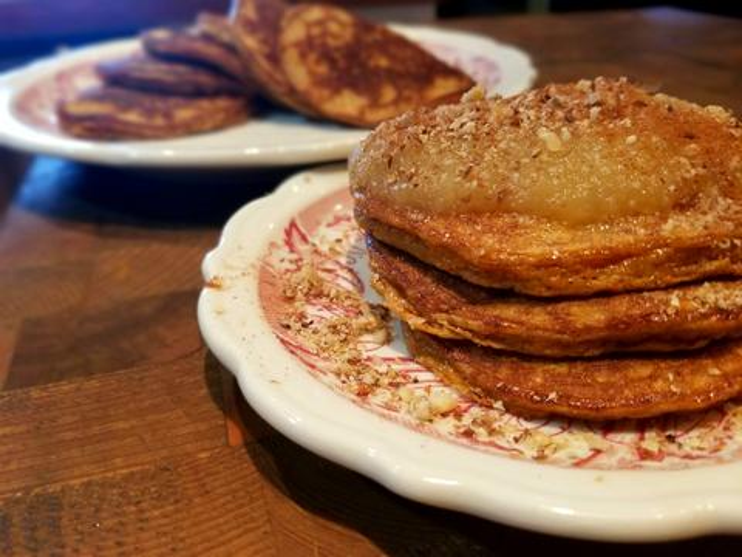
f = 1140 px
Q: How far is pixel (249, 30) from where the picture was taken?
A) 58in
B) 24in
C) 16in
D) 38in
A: B
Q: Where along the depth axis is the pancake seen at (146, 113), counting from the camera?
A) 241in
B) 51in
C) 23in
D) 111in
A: C
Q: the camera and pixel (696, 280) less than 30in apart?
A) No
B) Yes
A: B
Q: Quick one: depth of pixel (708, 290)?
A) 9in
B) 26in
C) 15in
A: C
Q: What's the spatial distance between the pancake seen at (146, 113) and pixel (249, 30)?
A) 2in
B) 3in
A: B
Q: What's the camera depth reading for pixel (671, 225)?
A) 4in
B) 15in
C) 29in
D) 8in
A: B
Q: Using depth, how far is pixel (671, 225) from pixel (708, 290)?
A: 1in
